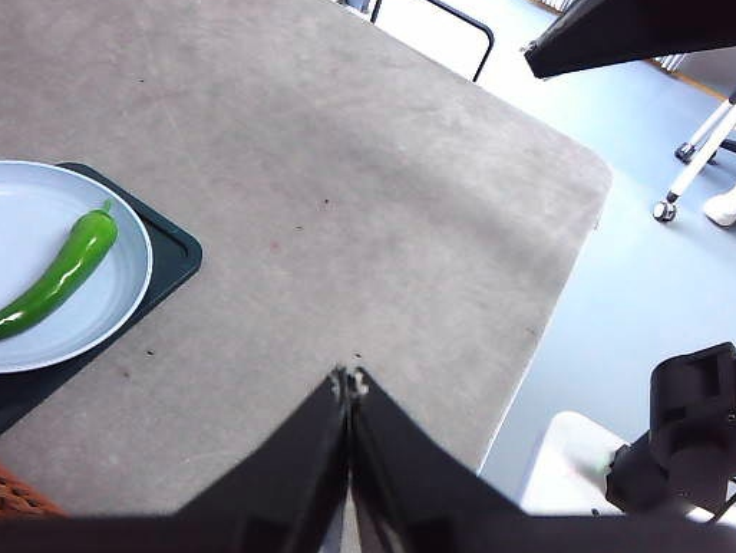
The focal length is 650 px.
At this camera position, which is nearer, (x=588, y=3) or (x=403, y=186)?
(x=588, y=3)

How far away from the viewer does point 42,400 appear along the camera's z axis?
1.454 ft

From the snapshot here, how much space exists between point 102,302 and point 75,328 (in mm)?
30

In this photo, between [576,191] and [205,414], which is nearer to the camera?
[205,414]

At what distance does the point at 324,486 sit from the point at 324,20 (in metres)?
0.906

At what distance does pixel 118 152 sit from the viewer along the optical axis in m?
0.620

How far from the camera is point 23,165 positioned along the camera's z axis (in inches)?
21.35

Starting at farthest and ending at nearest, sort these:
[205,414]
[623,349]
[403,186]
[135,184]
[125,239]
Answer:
1. [623,349]
2. [403,186]
3. [135,184]
4. [125,239]
5. [205,414]

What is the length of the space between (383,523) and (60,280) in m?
0.462

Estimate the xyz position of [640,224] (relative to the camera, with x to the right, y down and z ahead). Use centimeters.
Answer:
(93.4, -17.8, 226.8)

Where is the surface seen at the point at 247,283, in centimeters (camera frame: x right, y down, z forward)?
(-10.5, 0.6, 56.5)

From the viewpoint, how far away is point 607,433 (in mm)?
574

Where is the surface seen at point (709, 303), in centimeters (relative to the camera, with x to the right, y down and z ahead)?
(107.0, 8.5, 209.0)

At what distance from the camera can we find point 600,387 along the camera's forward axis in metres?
1.710

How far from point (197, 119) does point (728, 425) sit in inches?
21.81

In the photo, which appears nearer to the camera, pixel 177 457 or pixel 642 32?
pixel 642 32

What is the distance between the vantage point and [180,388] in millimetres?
479

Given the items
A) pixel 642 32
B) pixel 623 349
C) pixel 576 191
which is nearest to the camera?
pixel 642 32

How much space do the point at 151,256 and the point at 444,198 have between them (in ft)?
1.113

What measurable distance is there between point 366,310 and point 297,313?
6.5 cm

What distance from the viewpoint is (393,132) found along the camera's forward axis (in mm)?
785

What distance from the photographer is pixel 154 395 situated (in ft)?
1.541

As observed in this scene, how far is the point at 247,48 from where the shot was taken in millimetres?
809
